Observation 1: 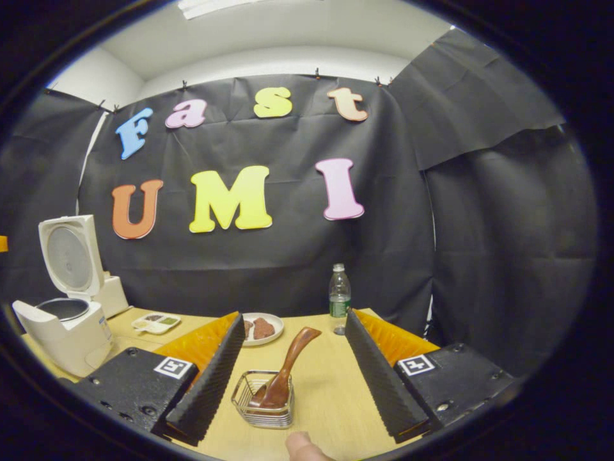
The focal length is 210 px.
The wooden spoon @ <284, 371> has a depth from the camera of twenty-two centimetres.
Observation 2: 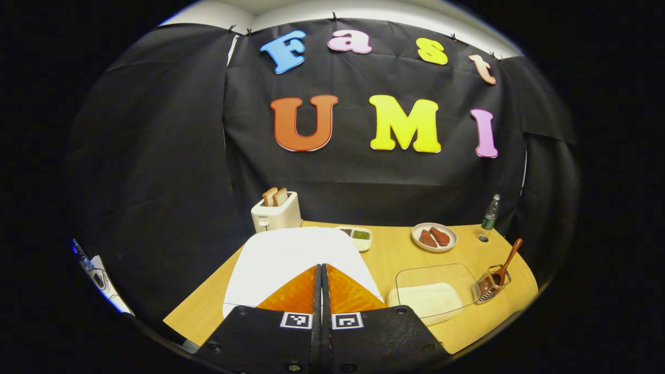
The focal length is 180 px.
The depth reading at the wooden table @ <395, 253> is fifty-three centimetres.
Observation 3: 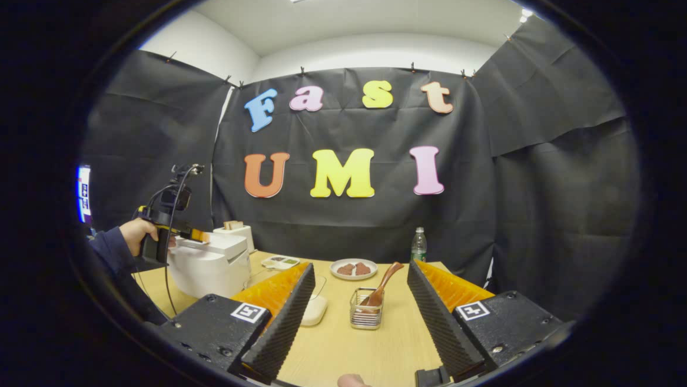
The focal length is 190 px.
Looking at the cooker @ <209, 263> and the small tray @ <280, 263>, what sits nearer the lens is the cooker.
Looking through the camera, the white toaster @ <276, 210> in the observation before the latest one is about fifty-two centimetres away.
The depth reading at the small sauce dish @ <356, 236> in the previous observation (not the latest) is sixty-two centimetres.
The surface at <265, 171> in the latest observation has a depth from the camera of one hundred five centimetres.
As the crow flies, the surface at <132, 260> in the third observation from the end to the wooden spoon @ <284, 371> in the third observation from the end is eighty-five centimetres.
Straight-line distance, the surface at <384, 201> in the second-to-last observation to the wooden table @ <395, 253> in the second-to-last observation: thirty-two centimetres.
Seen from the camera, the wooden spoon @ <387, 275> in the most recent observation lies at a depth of forty-two centimetres.
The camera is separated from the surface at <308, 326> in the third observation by thirty-five centimetres.
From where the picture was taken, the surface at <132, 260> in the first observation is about sixty-five centimetres away.
